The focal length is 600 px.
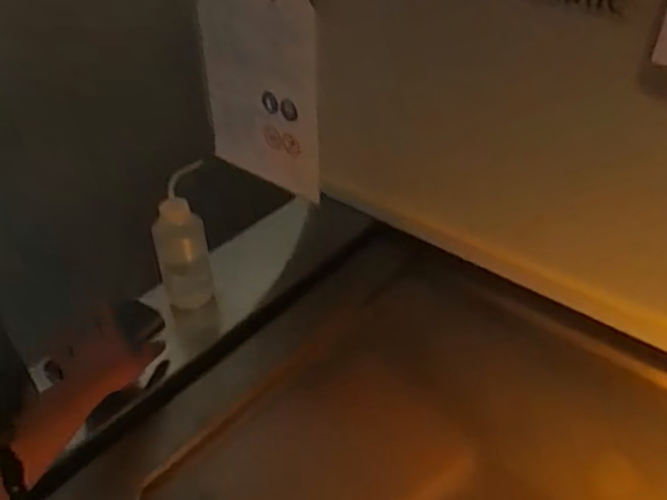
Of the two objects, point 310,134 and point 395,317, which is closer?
point 310,134

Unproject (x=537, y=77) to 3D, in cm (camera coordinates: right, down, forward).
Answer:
(18.6, -15.7, 54.2)

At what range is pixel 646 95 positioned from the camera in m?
0.476

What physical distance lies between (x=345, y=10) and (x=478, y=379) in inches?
25.28

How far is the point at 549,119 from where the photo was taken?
55.6 cm

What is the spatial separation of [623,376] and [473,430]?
9.97 inches

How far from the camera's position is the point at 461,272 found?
1.018 meters

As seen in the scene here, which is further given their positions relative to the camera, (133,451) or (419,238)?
(419,238)

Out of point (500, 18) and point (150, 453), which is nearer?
point (500, 18)

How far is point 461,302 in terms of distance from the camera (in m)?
1.016

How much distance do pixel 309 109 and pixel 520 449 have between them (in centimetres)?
64.6

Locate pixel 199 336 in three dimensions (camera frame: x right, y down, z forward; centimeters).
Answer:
(-20.9, 13.5, 93.1)

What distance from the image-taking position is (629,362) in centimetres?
94.1

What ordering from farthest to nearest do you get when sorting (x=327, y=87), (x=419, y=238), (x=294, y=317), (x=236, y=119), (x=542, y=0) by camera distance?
(x=419, y=238) → (x=294, y=317) → (x=236, y=119) → (x=327, y=87) → (x=542, y=0)

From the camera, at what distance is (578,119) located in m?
0.532

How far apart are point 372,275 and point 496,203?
0.408 m

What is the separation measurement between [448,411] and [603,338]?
276 millimetres

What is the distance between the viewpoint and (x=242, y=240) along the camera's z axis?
103.5 centimetres

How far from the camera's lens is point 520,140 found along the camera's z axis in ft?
1.943

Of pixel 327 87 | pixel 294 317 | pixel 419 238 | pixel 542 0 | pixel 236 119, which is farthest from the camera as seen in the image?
pixel 419 238

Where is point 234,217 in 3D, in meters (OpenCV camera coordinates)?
(-0.187, -0.061, 1.127)

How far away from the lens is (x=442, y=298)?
1020 mm

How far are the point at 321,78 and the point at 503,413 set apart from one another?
627 mm
